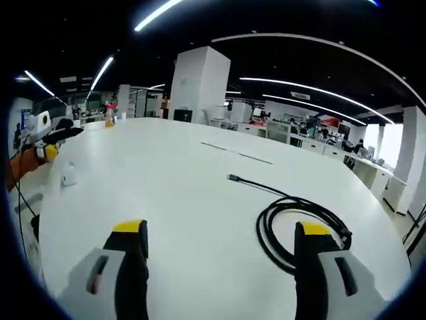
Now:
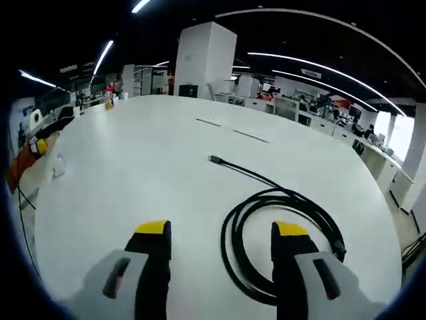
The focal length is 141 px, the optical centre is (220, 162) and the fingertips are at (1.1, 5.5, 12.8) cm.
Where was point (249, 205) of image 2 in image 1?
[271, 210]
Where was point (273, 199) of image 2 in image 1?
[287, 205]
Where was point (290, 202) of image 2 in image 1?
[298, 206]
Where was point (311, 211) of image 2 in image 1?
[317, 212]
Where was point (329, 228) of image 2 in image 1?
[334, 223]
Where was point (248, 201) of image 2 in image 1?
[269, 208]
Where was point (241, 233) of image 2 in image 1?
[272, 231]
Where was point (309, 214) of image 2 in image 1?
[316, 214]
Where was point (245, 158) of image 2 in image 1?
[254, 175]
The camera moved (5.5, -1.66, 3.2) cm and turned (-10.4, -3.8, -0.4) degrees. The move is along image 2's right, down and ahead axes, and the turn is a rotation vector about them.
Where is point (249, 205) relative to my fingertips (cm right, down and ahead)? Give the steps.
Match in image 1: (271, 210)
Lens distortion: too large to triangulate
Depth ≈ 18.0 cm
Right of the camera ≈ 3.9 cm
Down from the camera ≈ 5.7 cm
Offset = (right, down, depth) − fingertips = (3.9, 5.7, 18.0) − (1.1, 5.5, 12.8) = (2.8, 0.2, 5.2) cm
Between the fingers? no
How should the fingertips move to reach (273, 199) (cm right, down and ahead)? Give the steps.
Match in image 1: (287, 205)
Lens distortion: too large to triangulate
Depth ≈ 18.3 cm
Right of the camera ≈ 7.3 cm
Down from the camera ≈ 5.2 cm
Offset = (right, down, depth) − fingertips = (7.3, 5.2, 18.3) − (1.1, 5.5, 12.8) = (6.2, -0.3, 5.5) cm
Between the fingers? no
